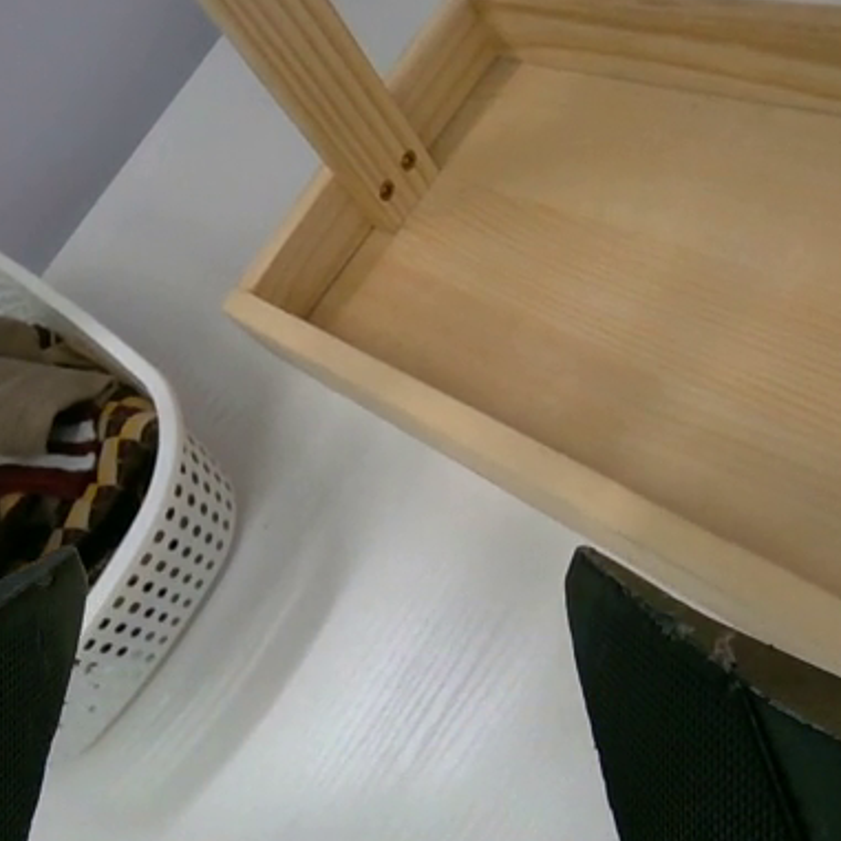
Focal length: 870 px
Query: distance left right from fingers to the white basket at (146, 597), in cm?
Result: left 8.9 centimetres
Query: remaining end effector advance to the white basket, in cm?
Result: 12.9 centimetres
